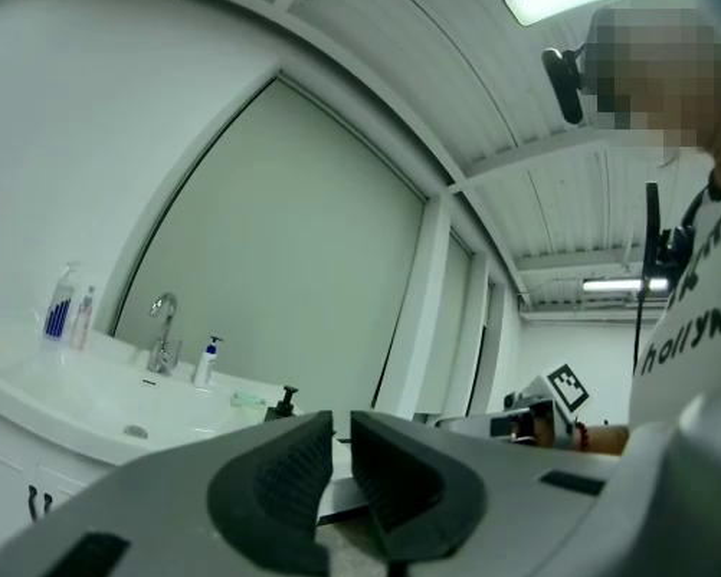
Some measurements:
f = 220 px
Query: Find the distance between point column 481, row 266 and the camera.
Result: The depth is 7.6 ft.
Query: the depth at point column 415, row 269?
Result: The camera is 5.5 ft from point column 415, row 269.
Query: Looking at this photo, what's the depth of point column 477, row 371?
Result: I'd say 8.3 ft.
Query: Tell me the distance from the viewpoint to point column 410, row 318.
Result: Maybe 5.0 ft.
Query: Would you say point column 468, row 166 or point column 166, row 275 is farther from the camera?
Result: Point column 468, row 166 is more distant.
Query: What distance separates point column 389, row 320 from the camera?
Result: Maybe 5.0 ft.
